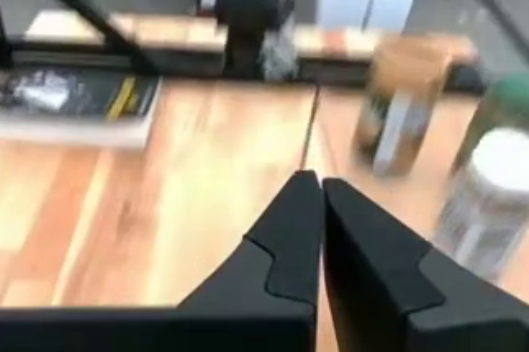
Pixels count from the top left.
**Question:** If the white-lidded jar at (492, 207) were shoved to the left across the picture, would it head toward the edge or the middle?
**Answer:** the middle

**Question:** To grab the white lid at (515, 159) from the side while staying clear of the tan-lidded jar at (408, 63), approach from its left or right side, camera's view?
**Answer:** right

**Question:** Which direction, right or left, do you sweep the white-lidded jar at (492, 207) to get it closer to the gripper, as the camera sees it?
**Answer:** left

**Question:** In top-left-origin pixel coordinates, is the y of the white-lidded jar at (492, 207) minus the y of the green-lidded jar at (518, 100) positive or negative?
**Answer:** positive

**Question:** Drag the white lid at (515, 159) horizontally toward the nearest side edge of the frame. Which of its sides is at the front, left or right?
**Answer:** right

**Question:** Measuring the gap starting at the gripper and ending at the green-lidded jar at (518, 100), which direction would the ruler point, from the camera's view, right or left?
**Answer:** right

